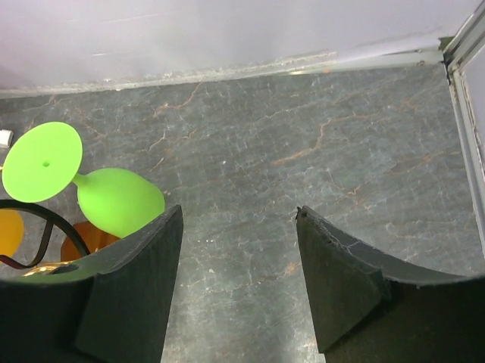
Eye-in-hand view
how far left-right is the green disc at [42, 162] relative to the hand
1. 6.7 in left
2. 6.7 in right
1.
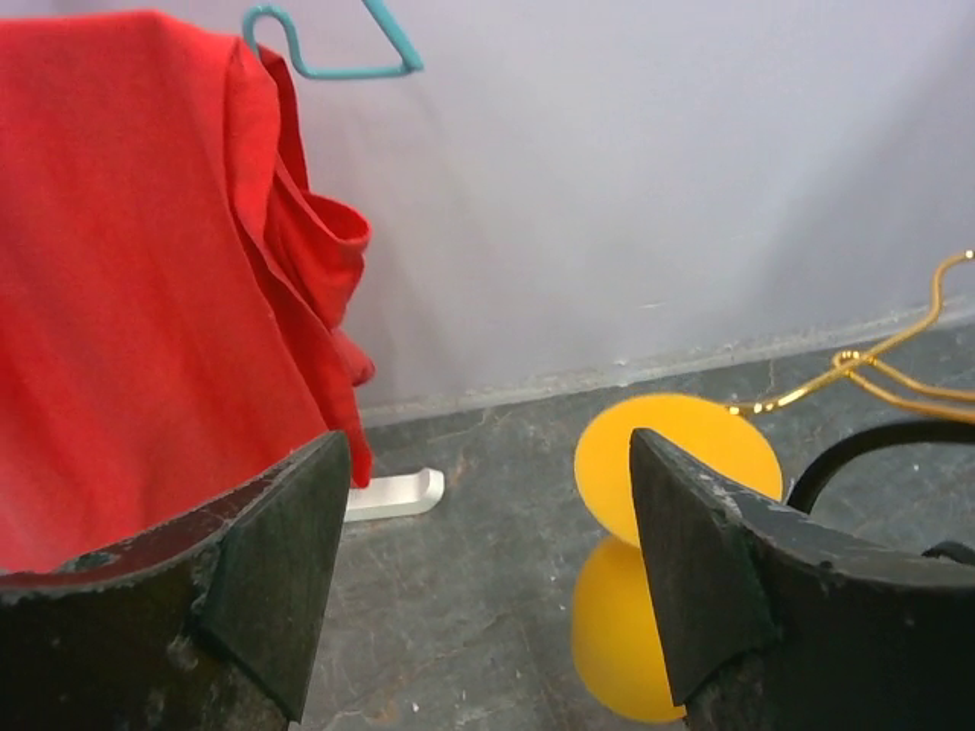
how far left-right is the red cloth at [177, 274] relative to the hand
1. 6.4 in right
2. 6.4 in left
2.
